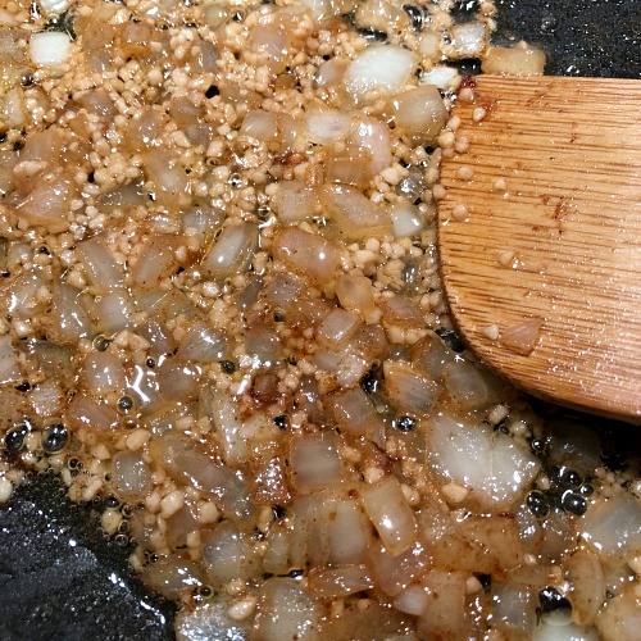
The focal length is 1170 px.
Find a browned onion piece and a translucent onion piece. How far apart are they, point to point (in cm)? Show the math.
Browned onion piece: at (390, 514), depth ≈ 20.5 cm
Translucent onion piece: at (481, 460), depth ≈ 21.6 cm
Offset across the image ≈ 1.9 cm
Depth offset = 21.6 - 20.5 = 1.1 cm
Distance = √(offset across the image² + depth offset²) = √(1.9² + 1.1²) = 2.2 cm
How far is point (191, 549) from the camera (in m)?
0.214
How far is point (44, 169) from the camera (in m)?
0.234
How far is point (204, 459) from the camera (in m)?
0.215
